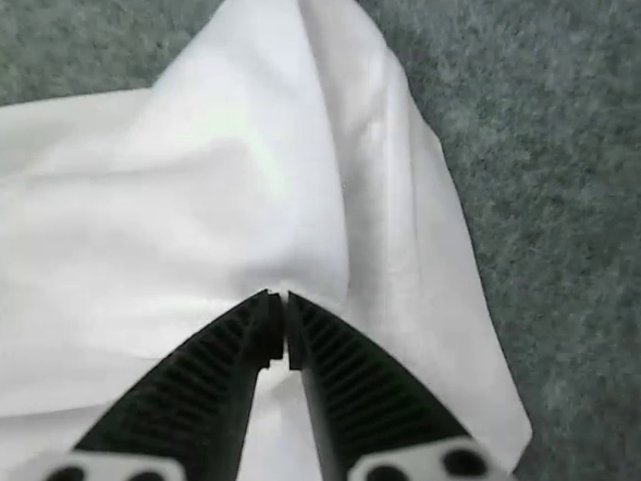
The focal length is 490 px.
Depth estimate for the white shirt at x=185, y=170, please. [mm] It's roughly 136 millimetres from the lens.
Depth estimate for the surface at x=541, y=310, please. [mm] It's roughly 149 millimetres from the lens.
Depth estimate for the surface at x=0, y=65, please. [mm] It's roughly 150 millimetres from the lens.
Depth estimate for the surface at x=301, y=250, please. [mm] It's roughly 134 millimetres from the lens.
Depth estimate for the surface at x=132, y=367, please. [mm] It's roughly 142 millimetres from the lens.
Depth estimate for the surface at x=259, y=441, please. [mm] It's roughly 156 millimetres from the lens.
